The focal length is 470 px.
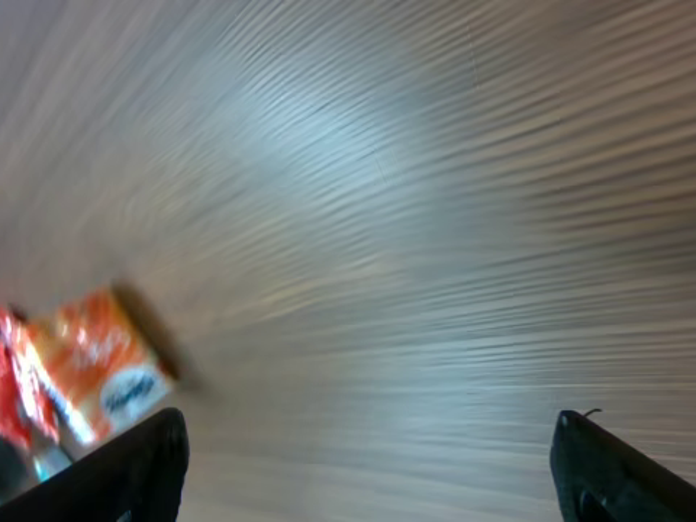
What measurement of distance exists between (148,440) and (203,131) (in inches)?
5.07

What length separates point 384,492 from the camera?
214mm

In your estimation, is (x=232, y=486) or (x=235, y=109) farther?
(x=232, y=486)

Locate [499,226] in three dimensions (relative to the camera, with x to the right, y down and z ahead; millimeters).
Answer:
(42, -9, 128)

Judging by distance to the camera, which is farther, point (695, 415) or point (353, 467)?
point (353, 467)

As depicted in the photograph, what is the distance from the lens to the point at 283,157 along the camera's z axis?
16.3 centimetres

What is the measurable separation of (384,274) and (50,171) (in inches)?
8.38

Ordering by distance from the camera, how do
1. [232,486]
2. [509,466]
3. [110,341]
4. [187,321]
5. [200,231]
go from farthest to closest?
1. [232,486]
2. [110,341]
3. [187,321]
4. [200,231]
5. [509,466]

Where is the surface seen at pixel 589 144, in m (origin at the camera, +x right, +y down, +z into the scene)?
(0.056, -0.027, 0.106)

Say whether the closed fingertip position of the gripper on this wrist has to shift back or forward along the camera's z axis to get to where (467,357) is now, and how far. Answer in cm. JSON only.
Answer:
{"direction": "forward", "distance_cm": 5.9}

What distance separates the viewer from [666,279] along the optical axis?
0.109 metres

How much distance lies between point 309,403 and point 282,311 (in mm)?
49

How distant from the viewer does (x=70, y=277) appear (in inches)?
12.30

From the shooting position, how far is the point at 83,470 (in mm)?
68

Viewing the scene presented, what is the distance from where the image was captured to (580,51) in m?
0.100

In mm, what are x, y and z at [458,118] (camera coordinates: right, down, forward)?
(29, -37, 122)

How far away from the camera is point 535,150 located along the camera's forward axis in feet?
0.374

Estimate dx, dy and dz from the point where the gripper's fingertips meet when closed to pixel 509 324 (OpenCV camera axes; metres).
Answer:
(0.044, -0.016, 0.044)

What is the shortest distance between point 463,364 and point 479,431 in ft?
0.093

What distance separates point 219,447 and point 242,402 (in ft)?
0.205

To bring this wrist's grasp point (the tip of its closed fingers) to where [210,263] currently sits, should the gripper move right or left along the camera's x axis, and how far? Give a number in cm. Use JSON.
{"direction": "left", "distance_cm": 6.5}

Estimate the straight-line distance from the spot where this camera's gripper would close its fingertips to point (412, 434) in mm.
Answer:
100

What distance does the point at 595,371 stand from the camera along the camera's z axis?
13.0 cm

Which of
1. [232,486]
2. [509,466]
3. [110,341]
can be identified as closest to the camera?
[509,466]

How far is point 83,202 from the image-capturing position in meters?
0.258

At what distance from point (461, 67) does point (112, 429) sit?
0.273 metres

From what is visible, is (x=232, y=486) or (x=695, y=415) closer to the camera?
(x=695, y=415)
